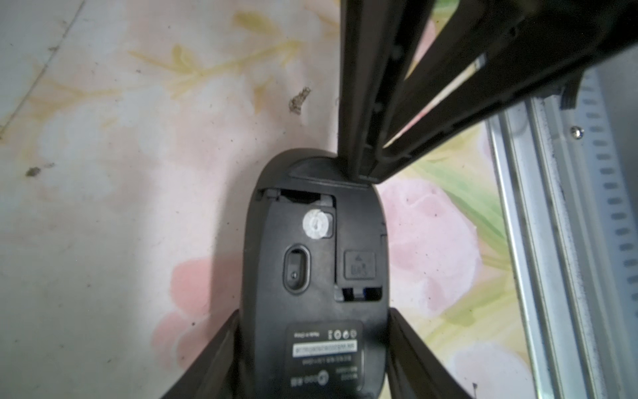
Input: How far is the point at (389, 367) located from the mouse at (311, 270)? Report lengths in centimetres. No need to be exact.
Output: approx 5 centimetres
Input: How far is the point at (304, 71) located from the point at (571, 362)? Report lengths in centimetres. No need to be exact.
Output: approx 24 centimetres
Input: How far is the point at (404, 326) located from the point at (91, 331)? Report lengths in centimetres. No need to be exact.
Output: approx 12 centimetres
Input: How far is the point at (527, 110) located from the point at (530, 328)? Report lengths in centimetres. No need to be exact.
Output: approx 14 centimetres
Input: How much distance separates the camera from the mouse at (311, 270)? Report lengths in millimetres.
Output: Close to 78 millimetres.
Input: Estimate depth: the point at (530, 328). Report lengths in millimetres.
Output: I'd say 140 millimetres.
